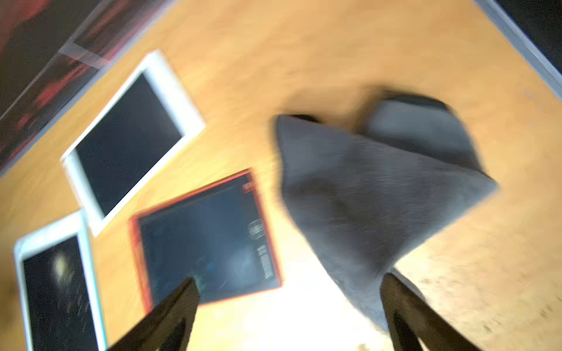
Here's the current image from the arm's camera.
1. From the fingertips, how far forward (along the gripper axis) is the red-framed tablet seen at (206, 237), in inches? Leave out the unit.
5.6
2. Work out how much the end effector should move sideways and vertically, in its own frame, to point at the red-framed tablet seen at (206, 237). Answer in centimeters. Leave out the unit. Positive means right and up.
-10.4, -10.5
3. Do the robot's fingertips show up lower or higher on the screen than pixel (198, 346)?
higher
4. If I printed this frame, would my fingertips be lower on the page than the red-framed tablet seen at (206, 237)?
yes
